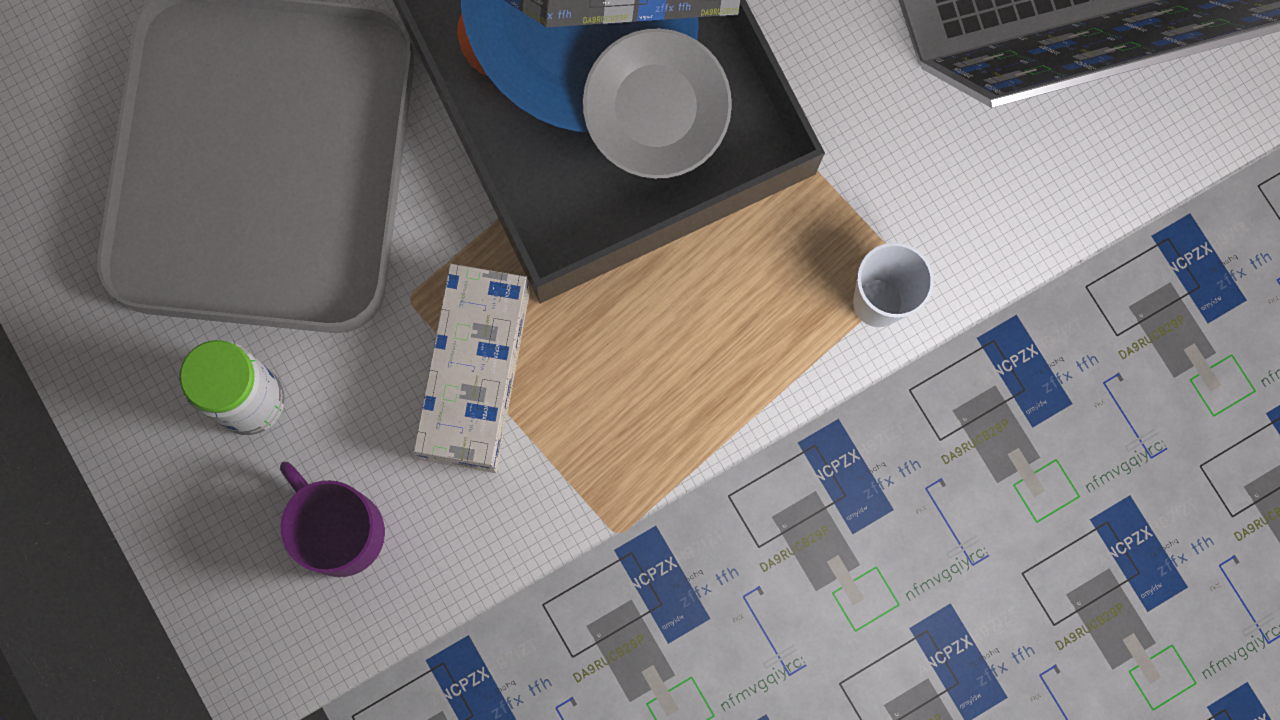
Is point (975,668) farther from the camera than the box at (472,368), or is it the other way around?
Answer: point (975,668)
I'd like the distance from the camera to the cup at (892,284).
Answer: about 1.7 m
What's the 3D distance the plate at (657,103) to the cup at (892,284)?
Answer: about 0.3 m
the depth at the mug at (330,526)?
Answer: about 1.6 m
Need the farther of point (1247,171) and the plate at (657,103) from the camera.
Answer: point (1247,171)
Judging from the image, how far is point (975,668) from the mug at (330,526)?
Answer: about 1.0 m
